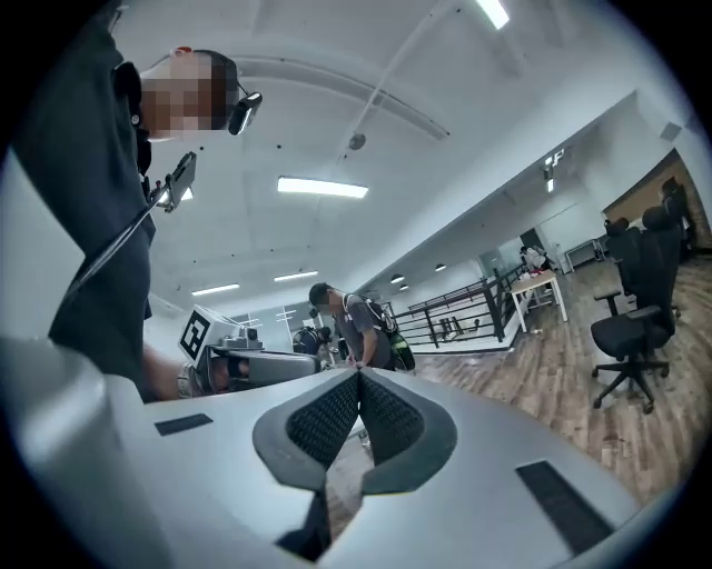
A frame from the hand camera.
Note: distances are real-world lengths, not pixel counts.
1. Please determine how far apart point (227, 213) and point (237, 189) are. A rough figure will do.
63 centimetres
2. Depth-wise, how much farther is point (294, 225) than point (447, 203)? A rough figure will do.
119 centimetres
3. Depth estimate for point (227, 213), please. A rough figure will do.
251 centimetres
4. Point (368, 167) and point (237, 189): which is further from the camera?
point (368, 167)
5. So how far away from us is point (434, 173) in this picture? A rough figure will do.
244 centimetres
